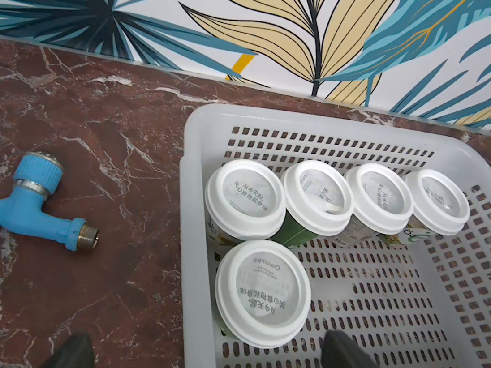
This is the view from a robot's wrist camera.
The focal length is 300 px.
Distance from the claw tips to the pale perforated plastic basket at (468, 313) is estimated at 372 millimeters.
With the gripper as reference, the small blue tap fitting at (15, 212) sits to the left.
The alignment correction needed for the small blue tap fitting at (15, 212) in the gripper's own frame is 167 millimeters left and 60 millimeters down.
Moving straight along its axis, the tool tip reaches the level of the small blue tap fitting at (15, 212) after 158 millimeters.
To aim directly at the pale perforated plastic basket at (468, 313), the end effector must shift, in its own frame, down.
